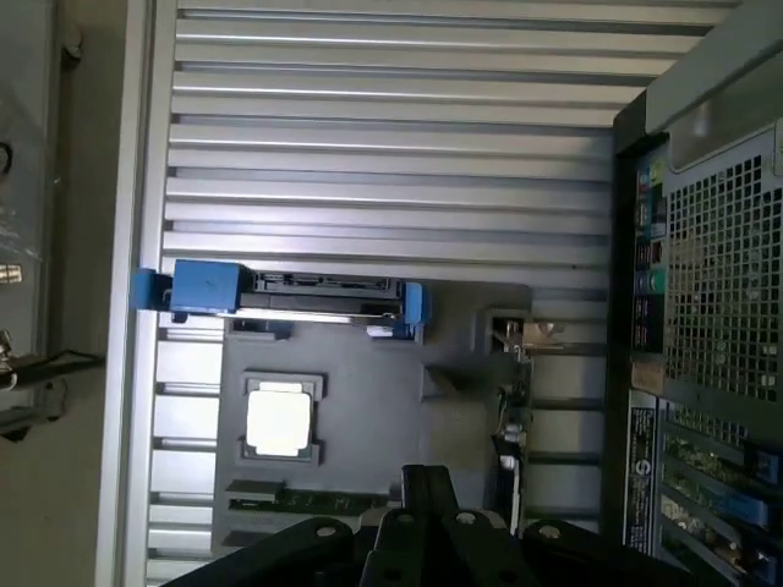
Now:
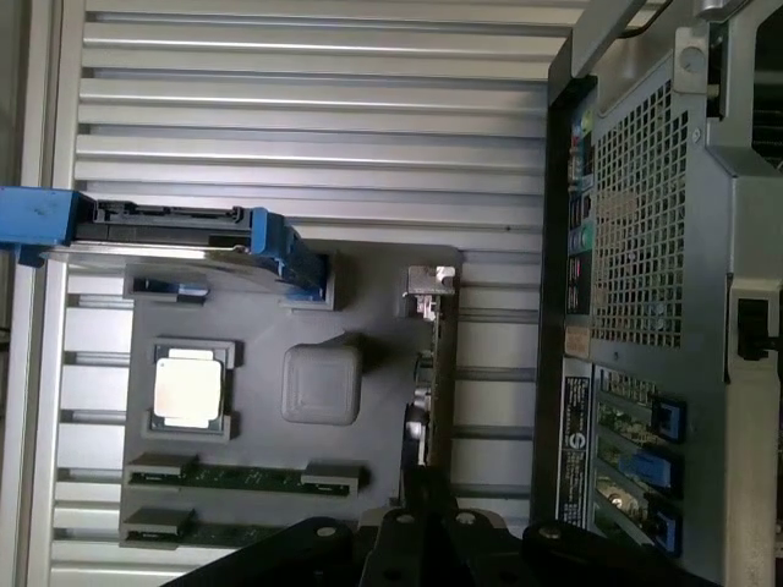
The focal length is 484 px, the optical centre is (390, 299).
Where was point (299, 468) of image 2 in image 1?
[382, 493]
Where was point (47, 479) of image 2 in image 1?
[141, 502]
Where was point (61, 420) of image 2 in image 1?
[154, 446]
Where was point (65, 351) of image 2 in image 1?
[156, 382]
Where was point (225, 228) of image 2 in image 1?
[373, 296]
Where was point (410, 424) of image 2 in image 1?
[502, 458]
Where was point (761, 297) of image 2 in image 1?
out of view
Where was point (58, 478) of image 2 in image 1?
[151, 501]
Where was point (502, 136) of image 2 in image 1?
[568, 179]
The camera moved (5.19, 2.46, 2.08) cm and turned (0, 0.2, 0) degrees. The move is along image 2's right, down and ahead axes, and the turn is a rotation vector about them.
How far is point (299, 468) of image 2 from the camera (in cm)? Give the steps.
Same point in image 1: (382, 493)
Lens distortion: small
Corrected for the turn = (382, 493) rotated by (0, -0.2, 0) degrees = (380, 493)
Parallax in x = 380 - 299 = 81 px
Pixels from centre = 380 - 390 = -10 px
Depth = (focal length · move right - pixels from centre · move ahead) / parallax = (484 · 5.19 - (-10) · 2.08) / 81 = (2511.96 - (-20.8)) / 81 = 2532.76 / 81 = 31.3 cm
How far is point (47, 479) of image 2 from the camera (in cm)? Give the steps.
Same point in image 1: (141, 502)
Lens distortion: small
Corrected for the turn = (141, 502) rotated by (0, -0.2, 0) degrees = (139, 502)
Parallax in x = 139 - 47 = 92 px
Pixels from centre = 139 - 390 = -251 px
Depth = (focal length · move right - pixels from centre · move ahead) / parallax = (484 · 5.19 - (-251) · 2.08) / 92 = (2511.96 - (-522.08)) / 92 = 3034.04 / 92 = 33.0 cm
